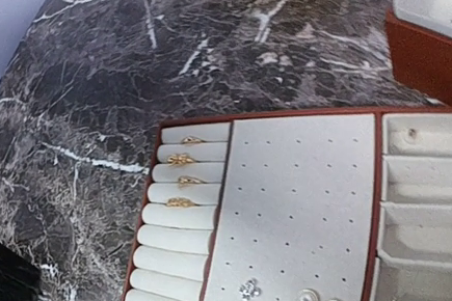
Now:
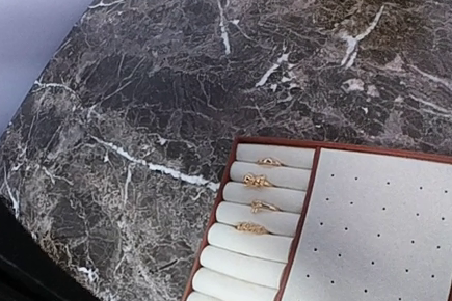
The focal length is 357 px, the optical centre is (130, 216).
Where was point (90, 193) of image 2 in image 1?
[45, 195]
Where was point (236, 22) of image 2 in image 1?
[161, 17]
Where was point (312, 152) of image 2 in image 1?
[227, 125]
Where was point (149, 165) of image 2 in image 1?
[92, 161]
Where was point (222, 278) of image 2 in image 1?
[159, 252]
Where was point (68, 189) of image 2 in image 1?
[25, 195]
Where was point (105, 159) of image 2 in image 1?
[55, 162]
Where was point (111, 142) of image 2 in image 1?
[59, 146]
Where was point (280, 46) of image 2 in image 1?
[199, 33]
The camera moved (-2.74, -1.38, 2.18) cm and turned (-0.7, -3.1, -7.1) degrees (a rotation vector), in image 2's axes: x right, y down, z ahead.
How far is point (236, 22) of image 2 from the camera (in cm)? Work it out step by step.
In image 1: (161, 17)
Lens distortion: too large to triangulate
Estimated depth ~ 29.4 cm
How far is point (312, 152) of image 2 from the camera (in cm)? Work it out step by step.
In image 1: (227, 125)
Lens distortion: too large to triangulate
Estimated depth ~ 19.0 cm
